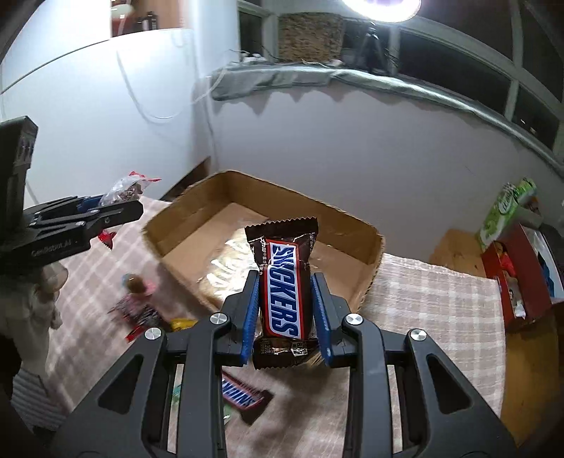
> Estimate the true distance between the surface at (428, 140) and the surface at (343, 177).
305 mm
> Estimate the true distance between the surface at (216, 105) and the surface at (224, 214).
519 mm
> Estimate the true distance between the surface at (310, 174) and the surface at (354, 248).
496 mm
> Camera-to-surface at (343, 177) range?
681 mm
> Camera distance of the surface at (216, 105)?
652 mm
